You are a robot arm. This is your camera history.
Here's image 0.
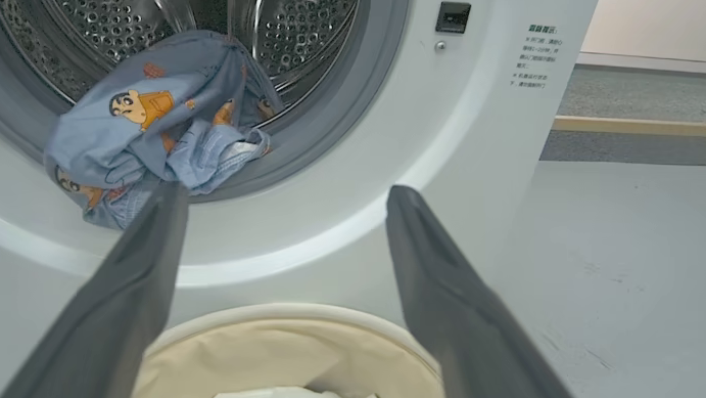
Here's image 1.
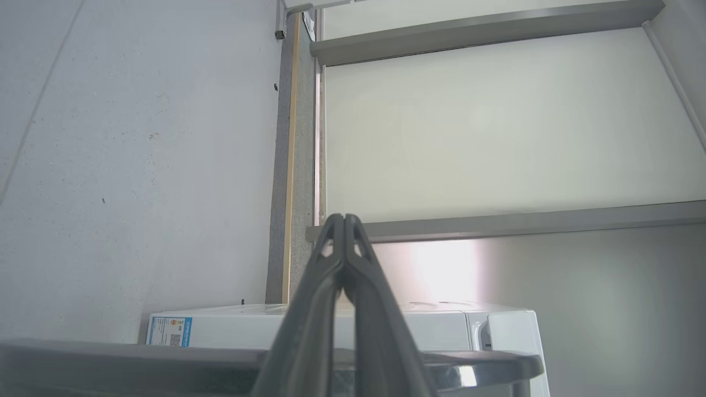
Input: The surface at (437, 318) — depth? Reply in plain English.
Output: Estimated at 46.2 cm.
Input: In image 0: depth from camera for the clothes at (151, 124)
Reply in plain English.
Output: It's about 36.1 cm away.
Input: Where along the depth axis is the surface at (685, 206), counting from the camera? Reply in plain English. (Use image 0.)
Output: I'd say 113.2 cm.
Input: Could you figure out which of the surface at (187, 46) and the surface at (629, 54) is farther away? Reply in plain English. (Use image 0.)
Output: Farther: the surface at (629, 54)
